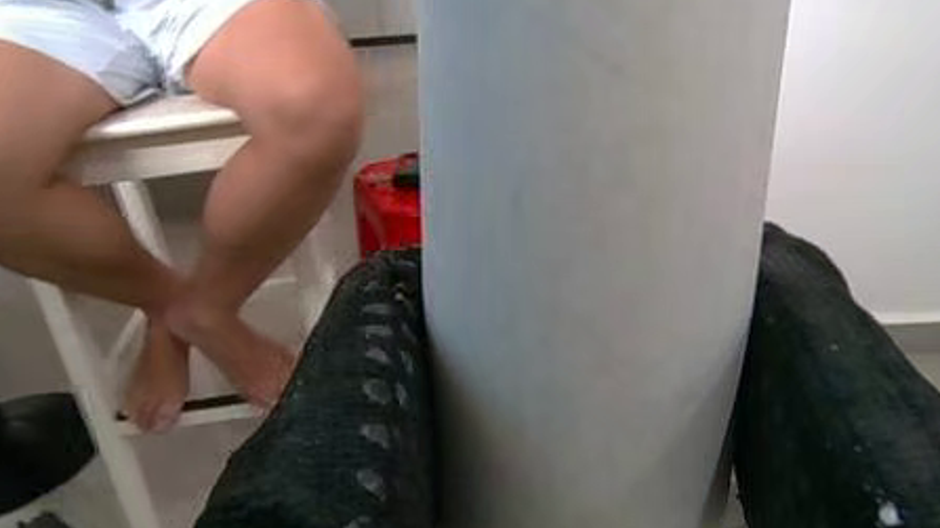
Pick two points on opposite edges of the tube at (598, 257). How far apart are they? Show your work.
Actual size: about 2.9 cm
Edges: (423, 257), (758, 257)
Size in pixels = 758 - 423 = 335 px
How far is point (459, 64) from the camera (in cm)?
6.7
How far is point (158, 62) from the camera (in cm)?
95.0
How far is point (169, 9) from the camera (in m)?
0.935
